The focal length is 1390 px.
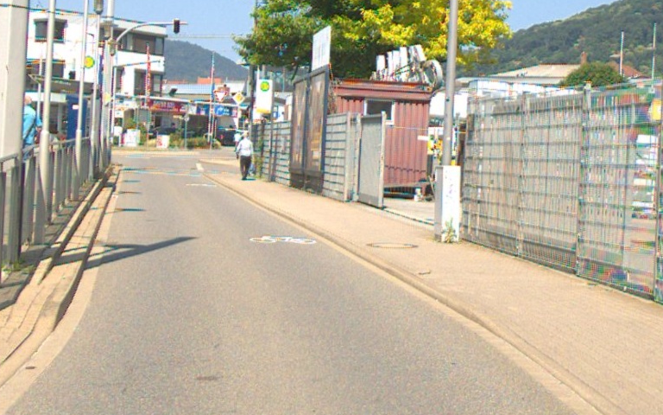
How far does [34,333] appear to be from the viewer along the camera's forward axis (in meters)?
10.4

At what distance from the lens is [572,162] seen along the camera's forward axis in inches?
644

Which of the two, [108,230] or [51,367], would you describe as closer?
[51,367]

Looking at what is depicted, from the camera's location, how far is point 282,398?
831cm

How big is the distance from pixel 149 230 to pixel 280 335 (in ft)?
38.7

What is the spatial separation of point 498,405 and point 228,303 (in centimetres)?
477

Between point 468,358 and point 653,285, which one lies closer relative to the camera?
point 468,358

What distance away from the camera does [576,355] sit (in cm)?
1015

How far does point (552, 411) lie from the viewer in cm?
811

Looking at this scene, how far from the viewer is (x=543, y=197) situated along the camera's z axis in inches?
696

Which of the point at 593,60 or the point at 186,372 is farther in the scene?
the point at 593,60

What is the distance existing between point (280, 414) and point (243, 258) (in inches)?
388

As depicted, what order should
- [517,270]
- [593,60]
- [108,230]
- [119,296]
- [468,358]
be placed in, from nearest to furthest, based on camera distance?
[468,358] → [119,296] → [517,270] → [108,230] → [593,60]

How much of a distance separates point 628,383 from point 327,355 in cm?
219

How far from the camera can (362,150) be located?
1334 inches

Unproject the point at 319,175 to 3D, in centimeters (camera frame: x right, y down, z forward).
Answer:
(-33, -83, 3843)

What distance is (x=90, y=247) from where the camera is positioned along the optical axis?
16994 millimetres

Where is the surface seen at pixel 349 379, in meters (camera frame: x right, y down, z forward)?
(0.11, 1.04, 8.96)

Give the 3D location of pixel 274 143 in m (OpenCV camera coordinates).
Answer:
(-2.04, -2.20, 50.04)

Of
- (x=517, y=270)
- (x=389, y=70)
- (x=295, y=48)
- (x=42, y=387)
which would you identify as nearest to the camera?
(x=42, y=387)

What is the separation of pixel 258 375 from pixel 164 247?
9.93 metres

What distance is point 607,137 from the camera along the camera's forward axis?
15.1 metres

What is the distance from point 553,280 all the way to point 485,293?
5.25 feet
